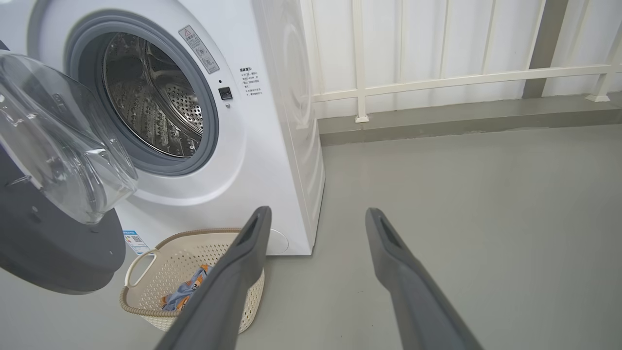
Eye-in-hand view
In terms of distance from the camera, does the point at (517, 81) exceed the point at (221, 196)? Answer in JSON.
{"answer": true}
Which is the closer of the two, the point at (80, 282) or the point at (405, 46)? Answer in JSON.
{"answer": "point at (80, 282)"}
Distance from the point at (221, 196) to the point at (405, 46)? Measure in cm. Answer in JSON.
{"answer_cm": 101.7}
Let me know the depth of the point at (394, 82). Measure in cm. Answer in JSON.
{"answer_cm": 115.7}
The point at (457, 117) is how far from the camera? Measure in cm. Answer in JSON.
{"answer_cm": 107.9}
